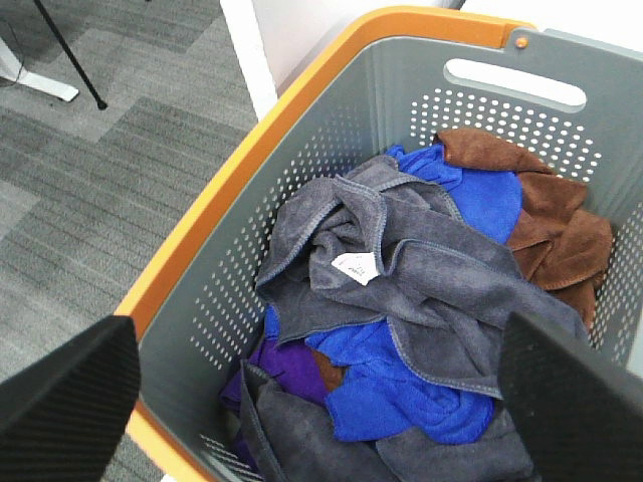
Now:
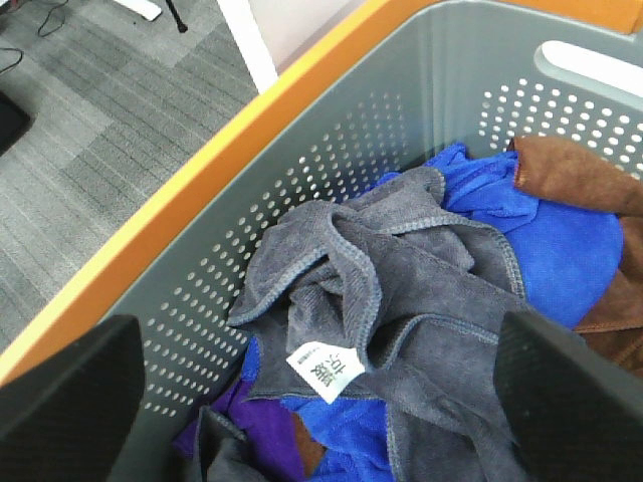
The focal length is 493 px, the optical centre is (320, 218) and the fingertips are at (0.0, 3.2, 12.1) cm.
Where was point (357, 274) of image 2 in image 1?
[368, 202]
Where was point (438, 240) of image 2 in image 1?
[405, 195]
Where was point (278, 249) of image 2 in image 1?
[298, 212]
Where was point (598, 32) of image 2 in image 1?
[481, 49]
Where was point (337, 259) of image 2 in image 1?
[351, 197]
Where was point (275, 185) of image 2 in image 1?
[277, 182]
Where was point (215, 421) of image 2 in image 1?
[252, 371]
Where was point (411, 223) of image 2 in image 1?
[386, 183]
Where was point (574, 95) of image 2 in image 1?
[472, 95]
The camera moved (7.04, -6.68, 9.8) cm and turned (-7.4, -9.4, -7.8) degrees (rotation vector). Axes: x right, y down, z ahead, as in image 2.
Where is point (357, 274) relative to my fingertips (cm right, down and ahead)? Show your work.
Same point in image 1: (368, 202)
Lens distortion: small
Corrected for the turn = (368, 202) rotated by (7.4, 9.4, 7.8) degrees = (459, 149)
Parallax in y = 149 - 274 = -125 px
Pixels from centre = 149 - 218 = -69 px
Depth = (focal length * move down - pixels from centre * move ahead) / parallax = (493 * (-6.68) - (-69) * 9.8) / (-125) = (-3293.24 - (-676.2)) / (-125) = -2617.04 / (-125) = 20.9 cm
Right of the camera = (x - centre x) * depth / focal length = (357 - 320) * 20.9 / 493 = 1.6 cm
Down from the camera = (y - centre y) * depth / focal length = (274 - 218) * 20.9 / 493 = 2.4 cm
Offset = (right, down, depth) - fingertips = (1.6, 2.4, 20.9) - (0.0, 3.2, 12.1) = (1.6, -0.8, 8.8) cm
Would closing now pinch that exact spot? no
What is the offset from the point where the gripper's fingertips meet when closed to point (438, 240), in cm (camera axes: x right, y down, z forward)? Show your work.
Same point in image 1: (405, 195)
Lens distortion: small
Corrected for the turn = (405, 195) rotated by (7.4, 9.4, 7.8) degrees = (500, 146)
Parallax in y = 146 - 240 = -94 px
Pixels from centre = 146 - 218 = -72 px
Depth = (focal length * move down - pixels from centre * move ahead) / parallax = (493 * (-6.68) - (-72) * 9.8) / (-94) = (-3293.24 - (-705.6)) / (-94) = -2587.64 / (-94) = 27.5 cm
Right of the camera = (x - centre x) * depth / focal length = (438 - 320) * 27.5 / 493 = 6.6 cm
Down from the camera = (y - centre y) * depth / focal length = (240 - 218) * 27.5 / 493 = 1.2 cm
Offset = (right, down, depth) - fingertips = (6.6, 1.2, 27.5) - (0.0, 3.2, 12.1) = (6.6, -2.0, 15.4) cm
Would closing now pinch that exact spot? no
